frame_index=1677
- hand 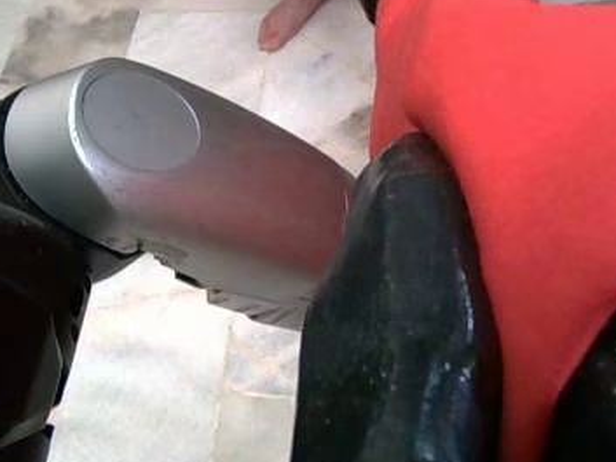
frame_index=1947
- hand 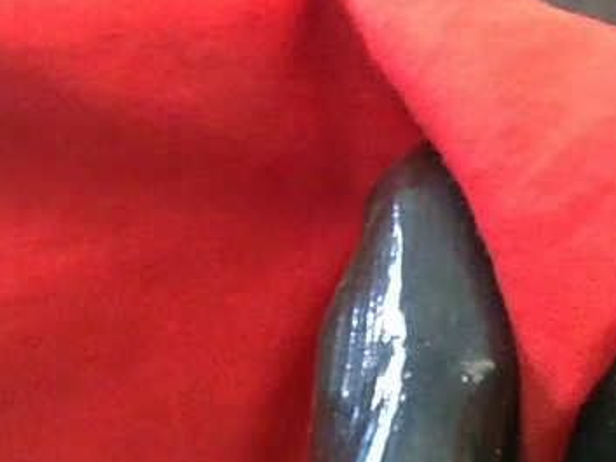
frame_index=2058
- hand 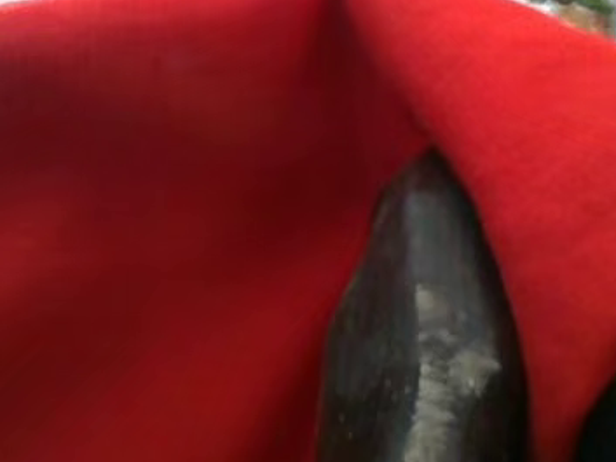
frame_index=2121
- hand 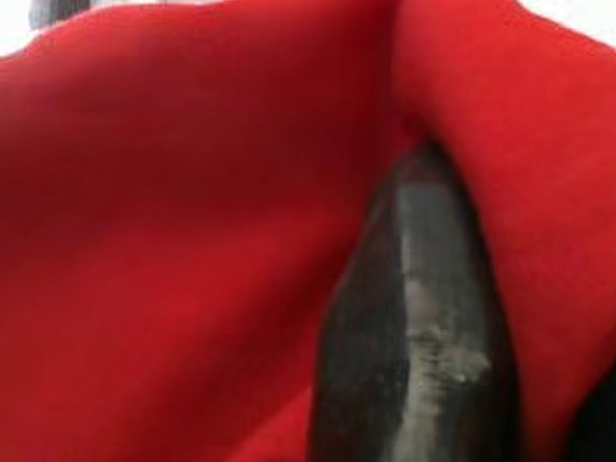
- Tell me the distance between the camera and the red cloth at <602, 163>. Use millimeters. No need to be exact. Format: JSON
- {"value_mm": 56}
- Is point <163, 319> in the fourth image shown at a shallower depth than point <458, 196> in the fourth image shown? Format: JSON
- {"value": false}
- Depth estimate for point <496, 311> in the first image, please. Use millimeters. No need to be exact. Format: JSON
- {"value_mm": 60}
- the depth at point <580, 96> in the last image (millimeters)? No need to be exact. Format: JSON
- {"value_mm": 61}
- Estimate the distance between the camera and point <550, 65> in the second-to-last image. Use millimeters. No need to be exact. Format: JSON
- {"value_mm": 60}
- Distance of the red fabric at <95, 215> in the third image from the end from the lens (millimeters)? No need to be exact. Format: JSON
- {"value_mm": 91}
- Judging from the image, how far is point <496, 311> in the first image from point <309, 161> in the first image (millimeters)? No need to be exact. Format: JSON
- {"value_mm": 274}
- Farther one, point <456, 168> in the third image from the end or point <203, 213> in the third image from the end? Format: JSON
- {"value": "point <203, 213> in the third image from the end"}
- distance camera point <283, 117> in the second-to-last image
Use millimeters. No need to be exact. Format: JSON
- {"value_mm": 89}
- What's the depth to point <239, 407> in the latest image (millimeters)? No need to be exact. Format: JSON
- {"value_mm": 84}
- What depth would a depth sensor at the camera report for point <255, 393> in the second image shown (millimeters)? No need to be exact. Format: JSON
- {"value_mm": 85}
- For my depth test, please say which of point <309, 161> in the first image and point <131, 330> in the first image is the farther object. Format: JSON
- {"value": "point <131, 330> in the first image"}
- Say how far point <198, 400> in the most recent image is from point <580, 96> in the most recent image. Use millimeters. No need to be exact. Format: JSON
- {"value_mm": 53}
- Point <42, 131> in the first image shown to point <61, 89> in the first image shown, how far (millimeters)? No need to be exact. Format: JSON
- {"value_mm": 17}
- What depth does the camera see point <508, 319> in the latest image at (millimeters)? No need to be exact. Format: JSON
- {"value_mm": 56}
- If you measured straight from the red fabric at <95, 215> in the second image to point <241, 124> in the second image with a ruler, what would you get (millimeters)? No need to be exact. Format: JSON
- {"value_mm": 21}
